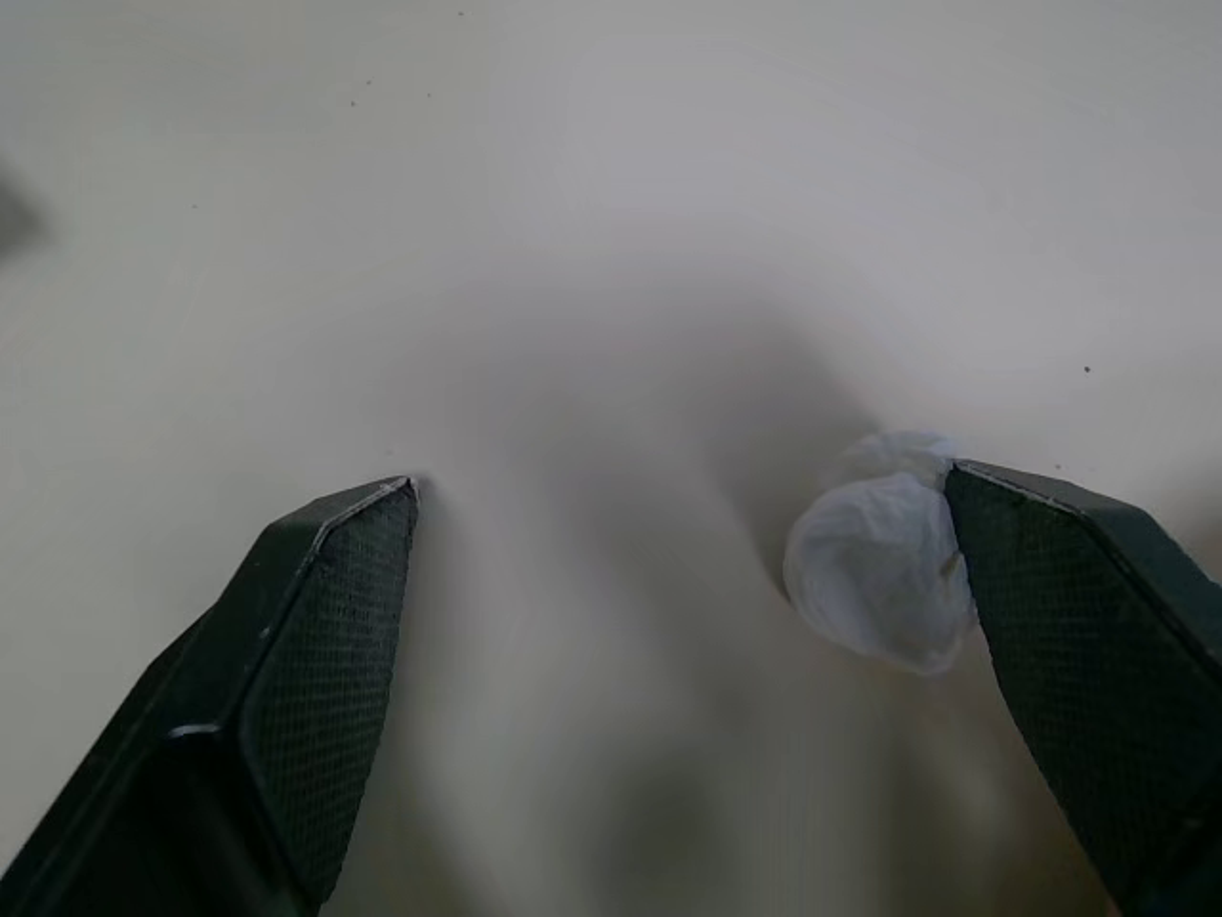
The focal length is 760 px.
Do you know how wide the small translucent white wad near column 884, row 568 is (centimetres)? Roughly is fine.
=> ~2 centimetres
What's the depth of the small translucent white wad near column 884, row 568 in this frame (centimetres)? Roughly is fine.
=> ~10 centimetres
